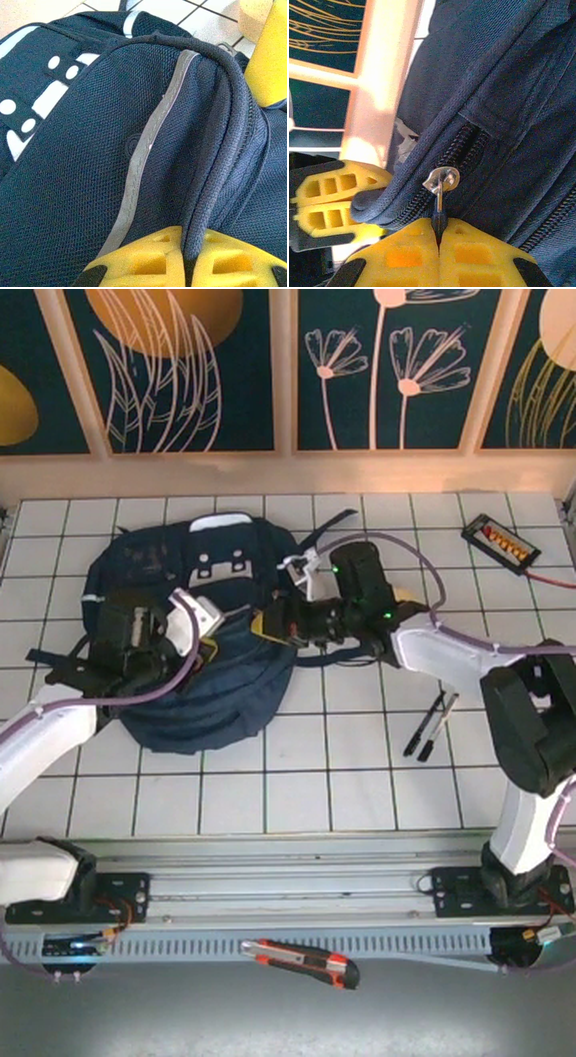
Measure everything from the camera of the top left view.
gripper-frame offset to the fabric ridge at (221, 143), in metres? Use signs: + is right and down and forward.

(0.012, -0.039, 0.003)

